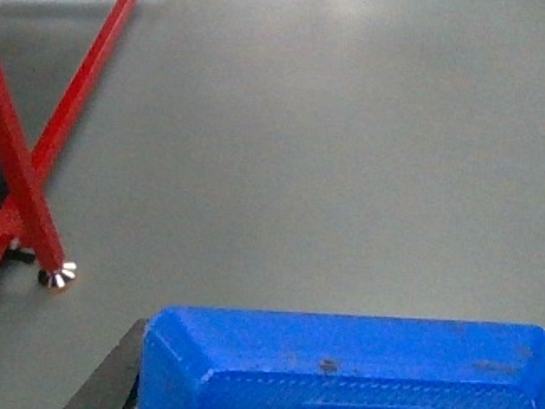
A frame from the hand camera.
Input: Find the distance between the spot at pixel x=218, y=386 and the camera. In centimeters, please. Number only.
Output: 6.4
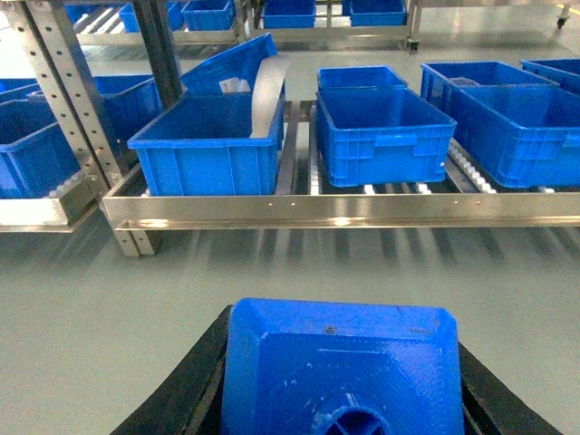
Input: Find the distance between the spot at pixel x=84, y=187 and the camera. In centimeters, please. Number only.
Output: 106.9
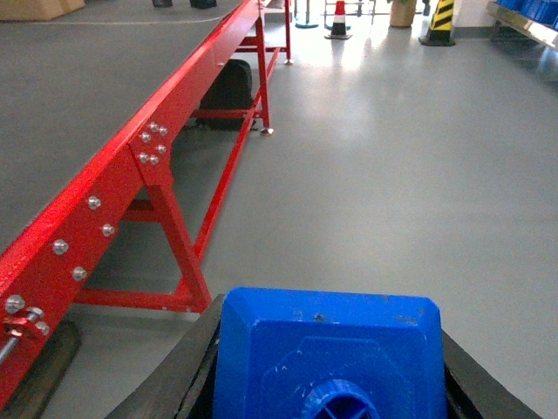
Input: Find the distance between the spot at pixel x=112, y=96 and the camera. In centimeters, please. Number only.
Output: 77.2
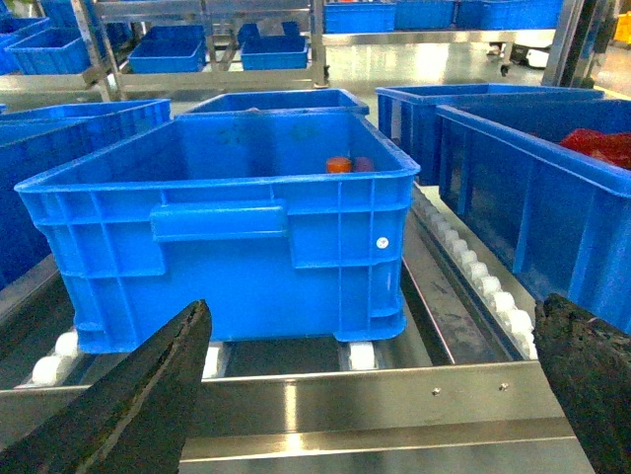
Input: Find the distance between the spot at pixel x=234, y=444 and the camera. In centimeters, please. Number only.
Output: 32.2
